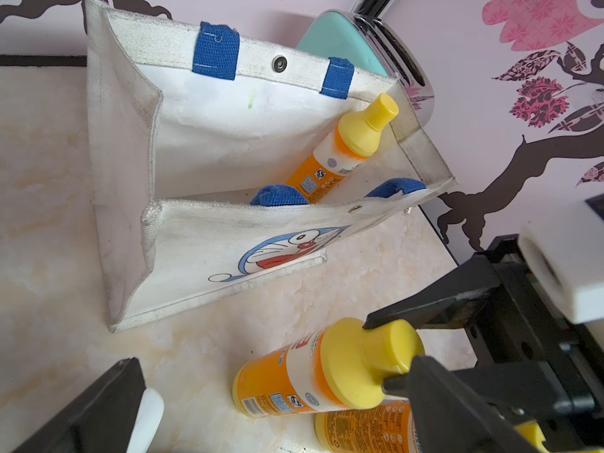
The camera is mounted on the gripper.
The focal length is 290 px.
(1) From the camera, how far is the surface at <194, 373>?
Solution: 32.4 centimetres
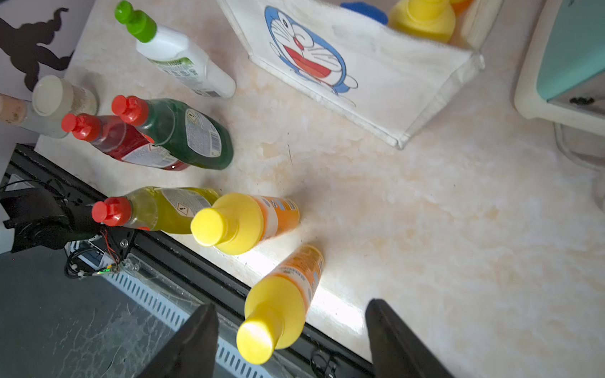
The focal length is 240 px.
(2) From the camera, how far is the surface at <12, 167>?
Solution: 54.4 centimetres
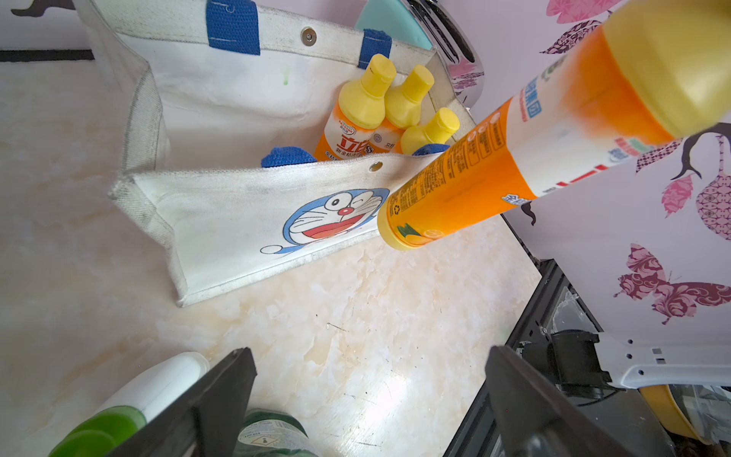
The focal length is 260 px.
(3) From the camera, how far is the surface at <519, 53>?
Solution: 60.1 centimetres
